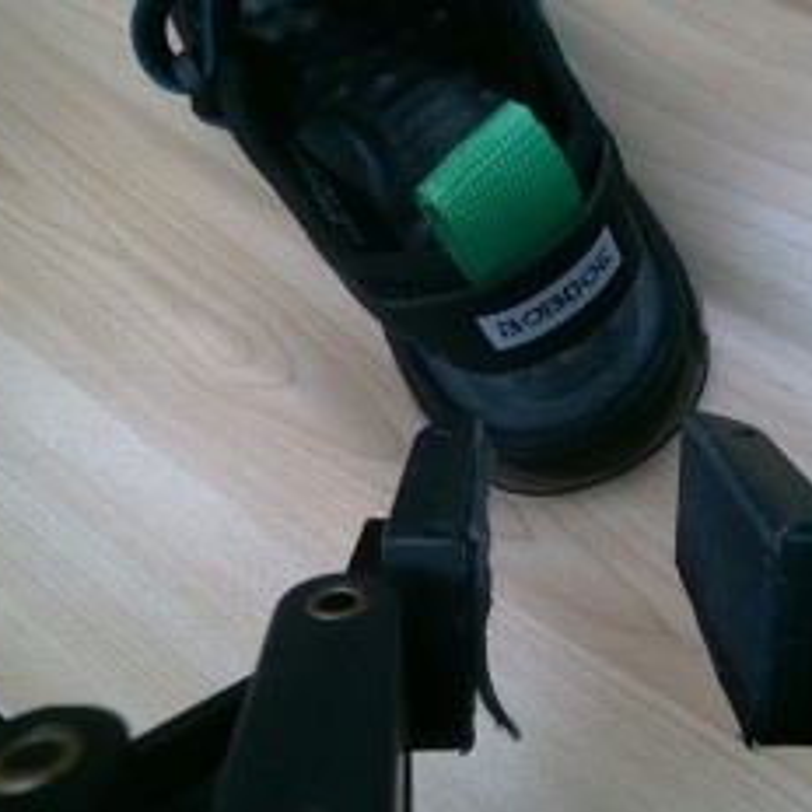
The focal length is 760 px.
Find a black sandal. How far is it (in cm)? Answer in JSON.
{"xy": [404, 113], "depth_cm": 18.8}
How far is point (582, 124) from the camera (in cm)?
12.2
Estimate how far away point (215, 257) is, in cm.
21.5
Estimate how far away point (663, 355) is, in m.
0.160
